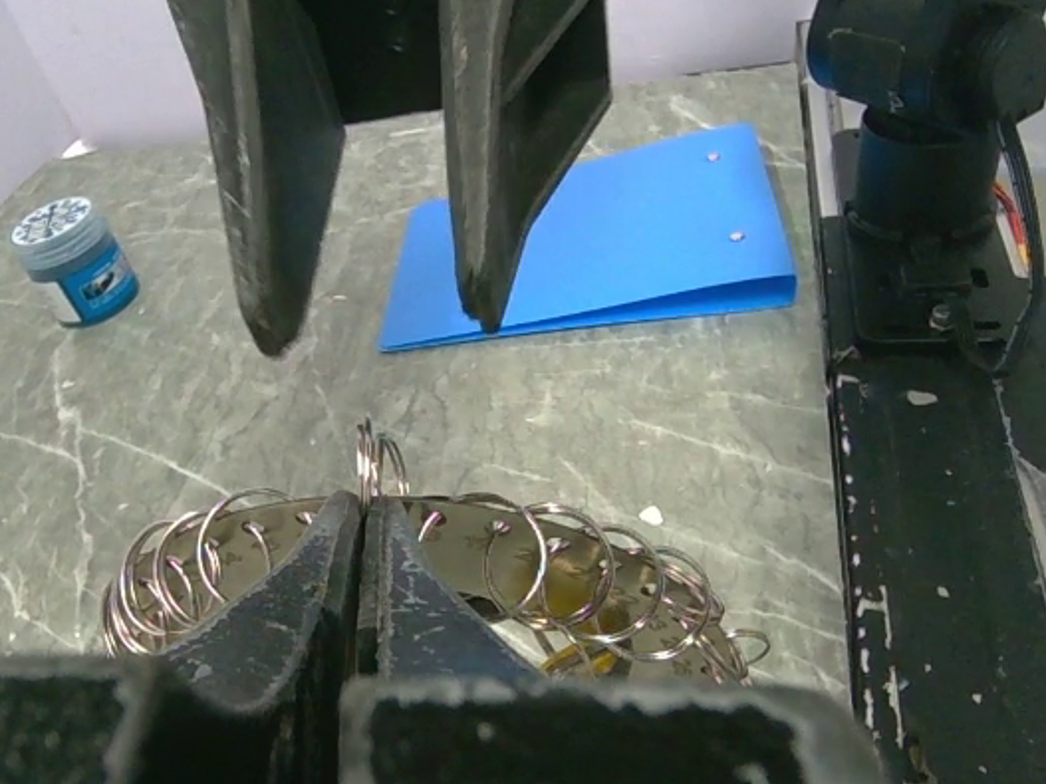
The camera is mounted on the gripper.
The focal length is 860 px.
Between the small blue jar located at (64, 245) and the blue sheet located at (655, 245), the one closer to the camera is the blue sheet.
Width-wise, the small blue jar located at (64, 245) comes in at 6 cm.
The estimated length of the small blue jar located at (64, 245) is 9 cm.
